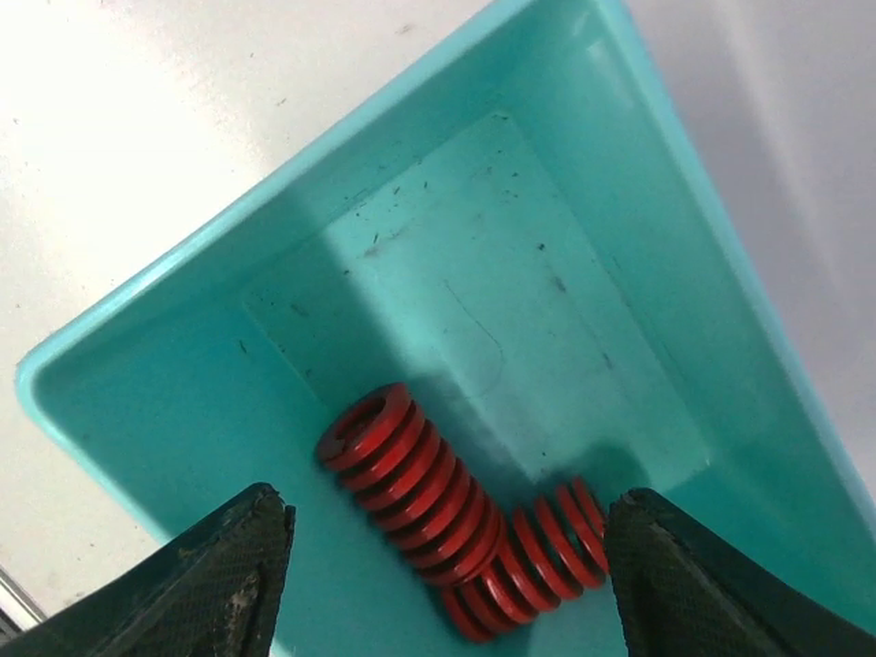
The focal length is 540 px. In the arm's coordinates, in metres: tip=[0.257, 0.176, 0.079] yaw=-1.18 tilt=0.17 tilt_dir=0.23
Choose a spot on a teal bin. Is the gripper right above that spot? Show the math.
Teal bin: at (507, 240)
Going straight down, the gripper lands at: (436, 375)
Error right in the image ≈ 0.020 m
Error up in the image ≈ 0.040 m
Image right, in the arm's axes = (cos(yaw), sin(yaw)) = (cos(-1.18), sin(-1.18)) = (0.381, -0.925)
Image up, in the arm's axes = (-sin(yaw), cos(yaw)) = (0.925, 0.381)
Move = error right × image right + error up × image up = 0.020 × (0.381, -0.925) + 0.040 × (0.925, 0.381) = (0.045, -0.003) m
Goal = tip + move = (0.257, 0.176) + (0.045, -0.003) = (0.302, 0.173) m
Distance to move = √(0.045² + (-0.003)²) = 0.045 m
Lined up (within 0.02 m)? 0.045 ≥ 0.02, so no
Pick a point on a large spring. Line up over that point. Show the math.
Large spring: at (388, 455)
Going straight down, the gripper lands at: (436, 375)
Error right in the image ≈ -0.014 m
Error up in the image ≈ -0.014 m
Image right, in the arm's axes = (cos(yaw), sin(yaw)) = (cos(-1.18), sin(-1.18)) = (0.381, -0.925)
Image up, in the arm's axes = (-sin(yaw), cos(yaw)) = (0.925, 0.381)
Move = error right × image right + error up × image up = -0.014 × (0.381, -0.925) + (-0.014) × (0.925, 0.381) = (-0.018, 0.008) m
Goal = tip + move = (0.257, 0.176) + (-0.018, 0.008) = (0.239, 0.184) m
Distance to move = √((-0.018)² + 0.008²) = 0.01970 m
Already lined up (within 0.02 m)? 0.01970 < 0.02, so yes
